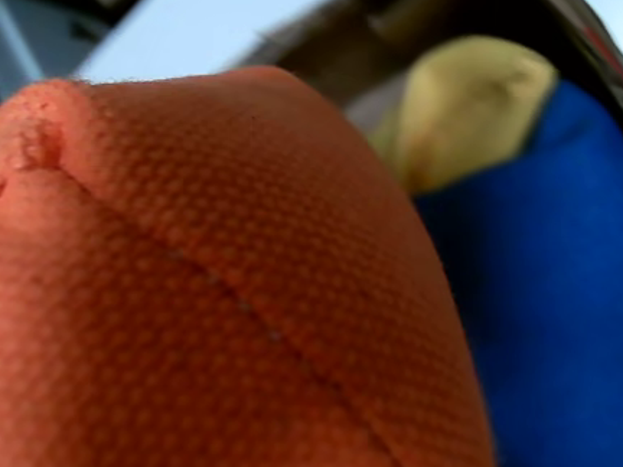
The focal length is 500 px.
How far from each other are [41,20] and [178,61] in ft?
1.16

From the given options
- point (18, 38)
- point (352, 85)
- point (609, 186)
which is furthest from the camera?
point (18, 38)

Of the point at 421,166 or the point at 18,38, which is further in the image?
the point at 18,38

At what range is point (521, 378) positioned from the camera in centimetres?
11.7

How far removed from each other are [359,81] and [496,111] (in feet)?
0.19

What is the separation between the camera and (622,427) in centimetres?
10.5

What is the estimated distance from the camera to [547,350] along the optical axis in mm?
114

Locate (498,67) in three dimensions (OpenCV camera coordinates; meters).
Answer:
(0.048, -0.043, 0.131)

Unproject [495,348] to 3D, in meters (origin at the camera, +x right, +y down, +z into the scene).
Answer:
(0.042, 0.026, 0.121)

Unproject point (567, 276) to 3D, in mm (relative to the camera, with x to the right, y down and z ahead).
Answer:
(55, 9, 114)

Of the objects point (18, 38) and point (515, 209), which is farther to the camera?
point (18, 38)

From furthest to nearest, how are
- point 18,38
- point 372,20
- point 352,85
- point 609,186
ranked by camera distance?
1. point 18,38
2. point 352,85
3. point 372,20
4. point 609,186

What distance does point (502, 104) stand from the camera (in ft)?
0.43

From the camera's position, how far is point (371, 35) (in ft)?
0.50

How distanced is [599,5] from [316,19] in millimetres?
102

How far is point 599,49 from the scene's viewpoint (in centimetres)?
11.5

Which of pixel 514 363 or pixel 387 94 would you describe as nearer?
pixel 514 363

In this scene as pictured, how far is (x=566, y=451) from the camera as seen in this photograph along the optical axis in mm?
110

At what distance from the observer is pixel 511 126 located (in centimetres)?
12.9

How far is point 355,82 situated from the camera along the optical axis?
0.573 ft

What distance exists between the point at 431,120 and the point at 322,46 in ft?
0.13

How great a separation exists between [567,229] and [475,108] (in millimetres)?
41

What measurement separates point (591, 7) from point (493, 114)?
7.4 centimetres
